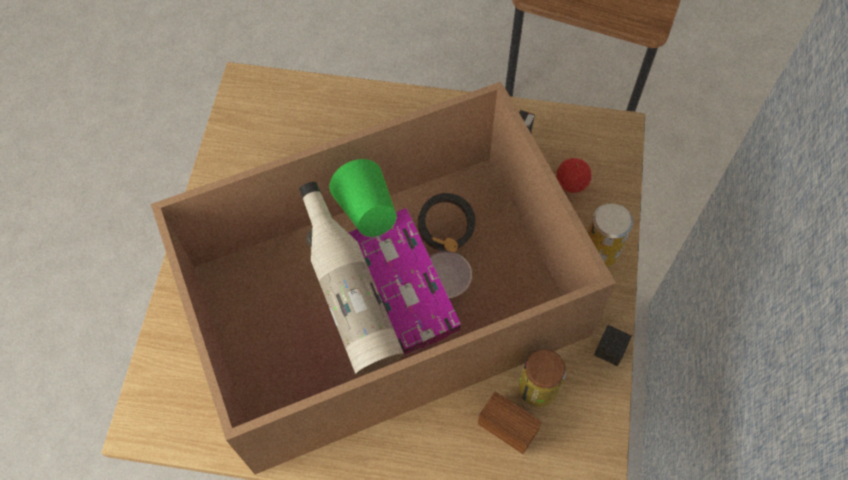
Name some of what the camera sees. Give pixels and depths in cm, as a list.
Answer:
- bowl [452, 272]: 153.6 cm
- bottle [349, 289]: 127.6 cm

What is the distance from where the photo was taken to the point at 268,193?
144.2cm

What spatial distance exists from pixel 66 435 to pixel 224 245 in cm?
112.5

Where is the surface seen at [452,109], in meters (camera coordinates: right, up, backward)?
(0.047, 0.216, -1.449)

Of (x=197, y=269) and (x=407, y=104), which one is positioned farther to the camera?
(x=407, y=104)

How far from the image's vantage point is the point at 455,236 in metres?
1.572

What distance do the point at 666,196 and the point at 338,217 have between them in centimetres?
138.2

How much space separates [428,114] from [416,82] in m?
1.445

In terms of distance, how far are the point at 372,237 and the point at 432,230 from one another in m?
0.221

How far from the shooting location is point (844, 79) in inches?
49.26

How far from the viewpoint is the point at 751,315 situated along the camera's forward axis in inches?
60.33

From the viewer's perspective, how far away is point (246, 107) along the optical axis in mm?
1707

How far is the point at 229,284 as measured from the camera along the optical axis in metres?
1.532

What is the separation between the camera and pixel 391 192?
1.603 m

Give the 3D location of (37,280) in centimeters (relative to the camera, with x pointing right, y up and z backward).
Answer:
(-111.9, -11.7, -253.3)

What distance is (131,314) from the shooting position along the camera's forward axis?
97.74 inches

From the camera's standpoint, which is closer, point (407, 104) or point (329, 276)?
point (329, 276)

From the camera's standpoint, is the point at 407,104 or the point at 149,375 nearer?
the point at 149,375
